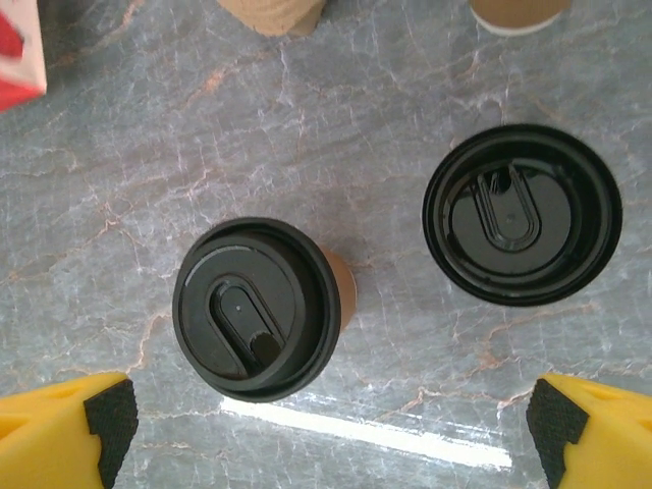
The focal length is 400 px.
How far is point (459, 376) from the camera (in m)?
0.251
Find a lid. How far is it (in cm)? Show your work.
Location: (524, 208)
Edges: (522, 124), (522, 305)
Span in pixels = 305 − 124 = 181 px
Actual span ≈ 8.8 cm
Distance from the camera = focal length × actual span / span in pixels = 400 × 8.8 / 181 = 19.4 cm
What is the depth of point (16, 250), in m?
0.377
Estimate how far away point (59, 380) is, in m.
0.353
